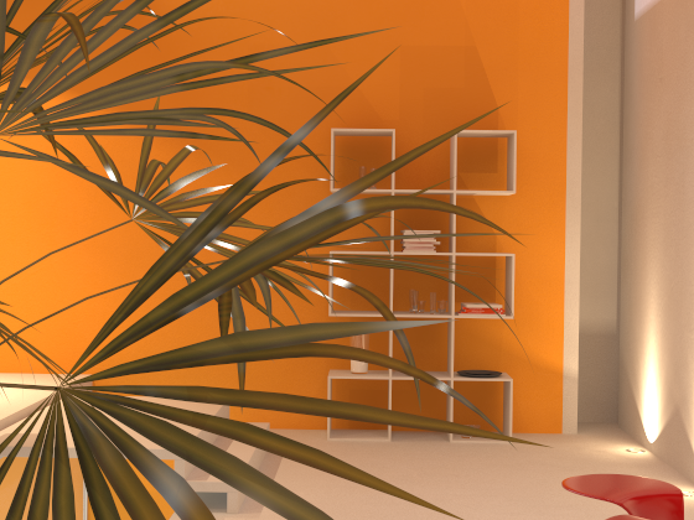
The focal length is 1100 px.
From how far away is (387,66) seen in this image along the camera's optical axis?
24.2 ft

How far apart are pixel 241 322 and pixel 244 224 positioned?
746mm

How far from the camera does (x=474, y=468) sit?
246 inches

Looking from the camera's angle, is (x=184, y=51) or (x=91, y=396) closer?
(x=91, y=396)

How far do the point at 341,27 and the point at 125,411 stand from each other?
6.35 metres

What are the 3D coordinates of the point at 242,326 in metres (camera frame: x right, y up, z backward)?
(-0.24, -0.15, -2.50)

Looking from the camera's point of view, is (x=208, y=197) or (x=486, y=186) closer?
(x=208, y=197)

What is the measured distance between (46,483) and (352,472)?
37 centimetres

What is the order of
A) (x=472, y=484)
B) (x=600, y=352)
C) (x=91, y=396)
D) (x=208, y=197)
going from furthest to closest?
(x=600, y=352)
(x=472, y=484)
(x=208, y=197)
(x=91, y=396)

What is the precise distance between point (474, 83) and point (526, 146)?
1.80 ft

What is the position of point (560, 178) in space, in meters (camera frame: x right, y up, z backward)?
(1.44, 0.55, -7.38)

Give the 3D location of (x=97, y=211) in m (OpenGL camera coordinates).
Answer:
(-1.69, 0.33, -7.44)

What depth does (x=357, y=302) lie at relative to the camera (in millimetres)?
7424

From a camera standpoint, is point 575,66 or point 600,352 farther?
point 600,352

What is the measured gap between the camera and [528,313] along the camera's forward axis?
24.3 feet

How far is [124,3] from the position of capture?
24.3 ft

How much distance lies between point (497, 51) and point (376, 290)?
1.80 m

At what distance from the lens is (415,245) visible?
7041mm

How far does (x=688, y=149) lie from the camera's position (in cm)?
610

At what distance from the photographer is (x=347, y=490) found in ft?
18.5

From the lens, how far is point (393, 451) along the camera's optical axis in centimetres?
672

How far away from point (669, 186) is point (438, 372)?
6.41ft

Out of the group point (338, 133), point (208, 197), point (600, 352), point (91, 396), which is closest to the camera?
point (91, 396)
